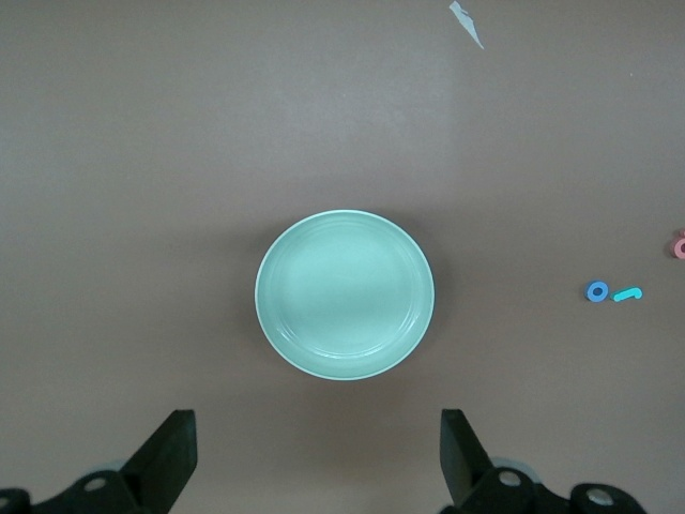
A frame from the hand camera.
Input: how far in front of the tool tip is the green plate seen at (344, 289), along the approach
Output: Only counting the approach direction, the green plate seen at (344, 289) is forward of the fingertip plane by 12.5 in.
